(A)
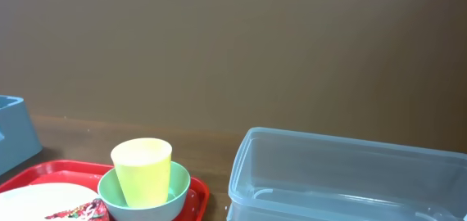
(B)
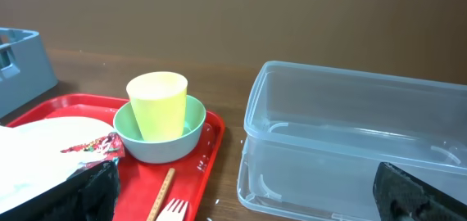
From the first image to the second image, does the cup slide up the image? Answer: Yes
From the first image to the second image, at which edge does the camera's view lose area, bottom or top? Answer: Top
